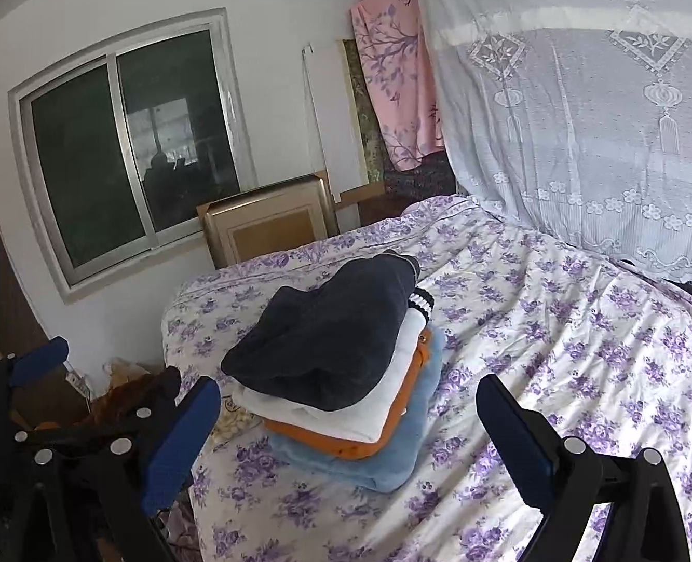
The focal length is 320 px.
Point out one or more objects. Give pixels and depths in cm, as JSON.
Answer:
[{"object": "floral bed", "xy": [580, 351], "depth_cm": 41.2}]

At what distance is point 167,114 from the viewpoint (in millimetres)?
1231

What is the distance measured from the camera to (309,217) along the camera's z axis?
1.589 metres

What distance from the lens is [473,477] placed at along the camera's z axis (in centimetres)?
28.8

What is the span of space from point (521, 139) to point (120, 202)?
5.599ft

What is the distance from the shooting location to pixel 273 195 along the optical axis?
1.475 m

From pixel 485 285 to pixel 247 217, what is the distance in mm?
1176

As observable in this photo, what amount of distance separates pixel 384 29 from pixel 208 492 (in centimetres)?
168.2

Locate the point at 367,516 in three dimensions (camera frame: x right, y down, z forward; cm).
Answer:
(2.2, 25.5, 27.9)

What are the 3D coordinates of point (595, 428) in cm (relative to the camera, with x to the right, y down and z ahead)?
(32.4, 18.9, 28.8)

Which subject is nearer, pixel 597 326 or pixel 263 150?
pixel 597 326

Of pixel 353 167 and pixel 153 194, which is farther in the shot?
pixel 353 167

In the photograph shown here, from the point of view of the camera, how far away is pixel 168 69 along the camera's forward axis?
1.132 m

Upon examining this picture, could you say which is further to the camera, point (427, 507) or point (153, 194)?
point (153, 194)

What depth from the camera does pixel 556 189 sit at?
705mm

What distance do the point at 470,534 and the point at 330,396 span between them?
21.3 cm

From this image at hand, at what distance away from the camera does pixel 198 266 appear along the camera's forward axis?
149.6 cm

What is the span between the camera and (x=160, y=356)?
5.051 feet
